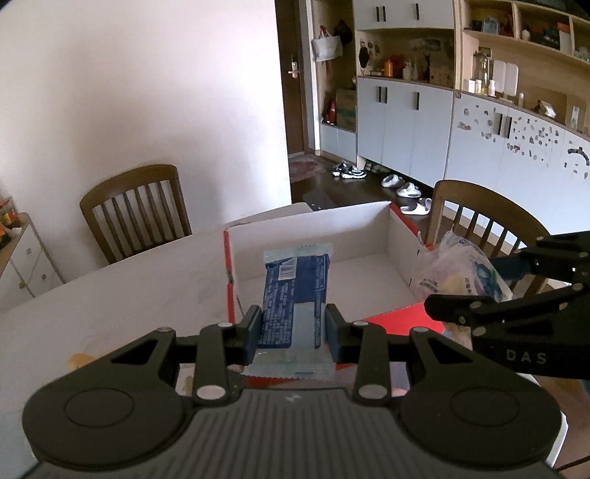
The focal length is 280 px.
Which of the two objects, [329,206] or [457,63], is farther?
[329,206]

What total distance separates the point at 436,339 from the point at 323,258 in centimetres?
10.1

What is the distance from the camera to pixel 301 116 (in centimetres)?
301.5

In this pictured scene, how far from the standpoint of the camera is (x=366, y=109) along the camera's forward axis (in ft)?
7.387

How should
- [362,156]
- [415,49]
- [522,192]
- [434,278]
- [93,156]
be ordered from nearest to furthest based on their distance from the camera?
[434,278] < [93,156] < [522,192] < [415,49] < [362,156]

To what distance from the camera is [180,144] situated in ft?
3.507

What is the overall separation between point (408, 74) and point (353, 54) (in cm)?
67.6

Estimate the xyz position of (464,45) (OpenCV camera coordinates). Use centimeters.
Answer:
(118.1, -137.5, 123.5)

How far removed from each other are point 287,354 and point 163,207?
115.5cm

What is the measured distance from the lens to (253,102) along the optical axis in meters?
1.132

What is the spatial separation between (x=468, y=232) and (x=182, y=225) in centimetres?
113.3

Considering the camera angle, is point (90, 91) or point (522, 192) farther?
point (522, 192)

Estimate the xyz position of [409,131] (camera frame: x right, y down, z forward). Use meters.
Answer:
(0.944, -0.918, 1.940)

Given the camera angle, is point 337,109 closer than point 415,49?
No

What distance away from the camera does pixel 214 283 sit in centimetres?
47.9

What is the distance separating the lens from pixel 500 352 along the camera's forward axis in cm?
8.4

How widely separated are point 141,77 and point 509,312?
122.8 centimetres

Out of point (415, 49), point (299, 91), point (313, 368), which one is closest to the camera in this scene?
point (313, 368)

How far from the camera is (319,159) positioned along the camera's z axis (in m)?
3.082

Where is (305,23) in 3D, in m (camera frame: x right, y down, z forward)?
(0.136, -2.389, 2.250)

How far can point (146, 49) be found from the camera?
76.4 cm

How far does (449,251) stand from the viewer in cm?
16.0

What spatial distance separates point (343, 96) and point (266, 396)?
2883 millimetres
